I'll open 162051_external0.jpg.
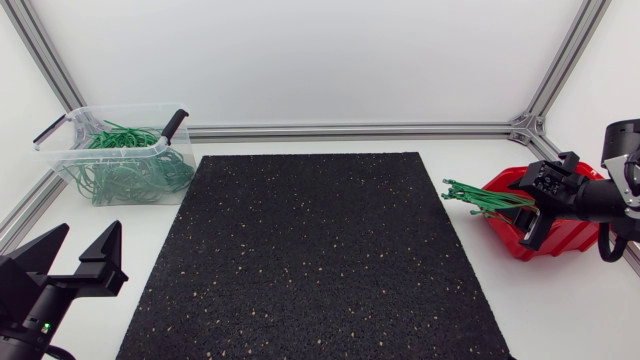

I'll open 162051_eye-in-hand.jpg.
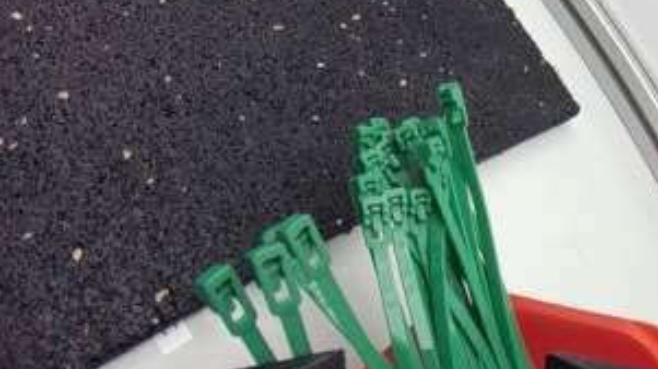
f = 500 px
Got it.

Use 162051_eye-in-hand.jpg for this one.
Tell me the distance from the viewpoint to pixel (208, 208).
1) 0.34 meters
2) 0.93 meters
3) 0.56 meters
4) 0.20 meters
4
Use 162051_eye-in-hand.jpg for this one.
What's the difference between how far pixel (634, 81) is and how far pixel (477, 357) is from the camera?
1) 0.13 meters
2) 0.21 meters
2
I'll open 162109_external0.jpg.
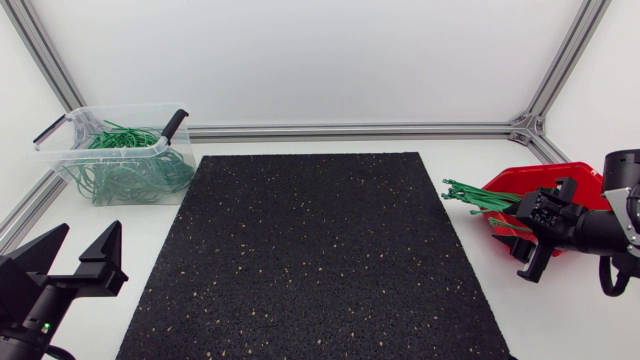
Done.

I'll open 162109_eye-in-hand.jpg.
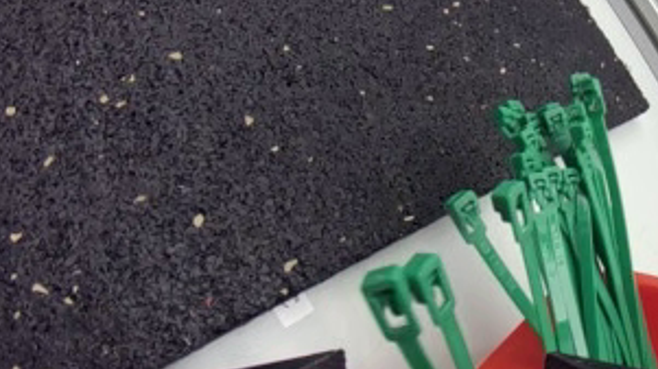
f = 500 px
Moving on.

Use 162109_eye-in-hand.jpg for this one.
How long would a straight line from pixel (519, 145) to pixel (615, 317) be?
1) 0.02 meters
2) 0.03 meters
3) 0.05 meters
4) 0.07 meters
4
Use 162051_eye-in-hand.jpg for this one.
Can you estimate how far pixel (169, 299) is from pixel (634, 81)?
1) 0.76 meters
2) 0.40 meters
2
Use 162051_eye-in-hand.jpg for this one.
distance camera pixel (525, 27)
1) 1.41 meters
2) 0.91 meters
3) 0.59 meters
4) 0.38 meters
4
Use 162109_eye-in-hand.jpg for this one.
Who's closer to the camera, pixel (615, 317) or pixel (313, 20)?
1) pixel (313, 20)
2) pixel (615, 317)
2
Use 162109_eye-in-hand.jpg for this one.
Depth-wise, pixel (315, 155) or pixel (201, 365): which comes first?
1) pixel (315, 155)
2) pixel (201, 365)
2
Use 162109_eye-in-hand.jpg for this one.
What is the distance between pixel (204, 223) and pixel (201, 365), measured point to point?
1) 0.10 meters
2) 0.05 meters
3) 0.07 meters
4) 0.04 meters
2
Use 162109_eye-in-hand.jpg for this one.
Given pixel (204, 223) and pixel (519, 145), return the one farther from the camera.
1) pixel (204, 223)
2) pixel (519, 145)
1
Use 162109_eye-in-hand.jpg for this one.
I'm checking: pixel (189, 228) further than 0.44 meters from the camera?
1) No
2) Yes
1
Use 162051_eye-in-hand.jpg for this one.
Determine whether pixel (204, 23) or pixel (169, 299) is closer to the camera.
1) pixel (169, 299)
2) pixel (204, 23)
1
